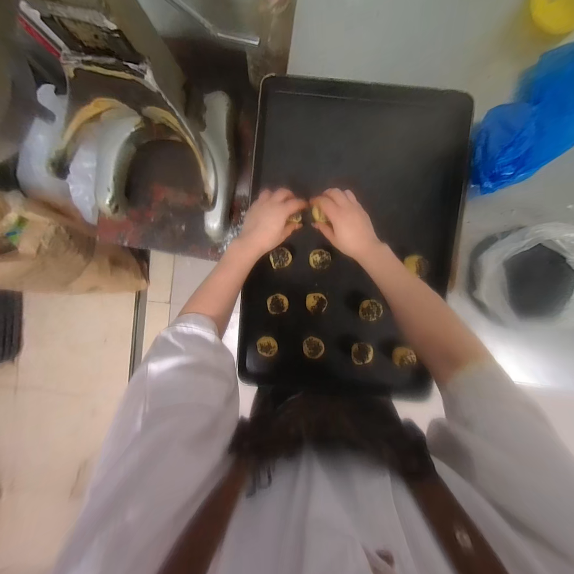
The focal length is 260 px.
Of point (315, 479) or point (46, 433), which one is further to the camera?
point (46, 433)

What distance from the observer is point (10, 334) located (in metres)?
1.260

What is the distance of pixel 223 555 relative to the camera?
0.609ft

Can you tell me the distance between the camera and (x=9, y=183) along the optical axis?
85.2cm

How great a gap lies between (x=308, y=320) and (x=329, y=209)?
266mm

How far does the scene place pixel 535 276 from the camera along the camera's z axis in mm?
499

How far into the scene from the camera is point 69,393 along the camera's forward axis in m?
1.355

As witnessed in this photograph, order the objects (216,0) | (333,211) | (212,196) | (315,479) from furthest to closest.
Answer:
(216,0), (212,196), (333,211), (315,479)

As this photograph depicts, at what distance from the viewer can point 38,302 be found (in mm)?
1210

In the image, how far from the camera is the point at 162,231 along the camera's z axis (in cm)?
85.8

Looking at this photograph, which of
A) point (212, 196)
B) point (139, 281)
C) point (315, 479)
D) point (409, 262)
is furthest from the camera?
point (139, 281)

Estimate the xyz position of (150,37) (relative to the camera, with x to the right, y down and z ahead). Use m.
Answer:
(-0.266, -0.487, 0.508)

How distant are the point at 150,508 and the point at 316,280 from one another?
1.591 feet

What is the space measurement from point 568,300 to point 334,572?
24.95 inches

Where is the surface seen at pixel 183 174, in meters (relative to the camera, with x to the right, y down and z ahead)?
(-0.327, -0.355, 0.821)

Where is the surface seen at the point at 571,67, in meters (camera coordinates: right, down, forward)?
(0.497, -0.384, 0.454)

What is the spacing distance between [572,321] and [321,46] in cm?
71.5

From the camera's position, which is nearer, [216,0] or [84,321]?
[216,0]

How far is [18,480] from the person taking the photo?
126.7 centimetres

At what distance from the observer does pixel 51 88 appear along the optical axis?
2.402 ft

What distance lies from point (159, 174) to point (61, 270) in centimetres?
46.6

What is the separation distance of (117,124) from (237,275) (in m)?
0.677

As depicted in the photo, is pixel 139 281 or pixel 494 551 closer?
pixel 494 551
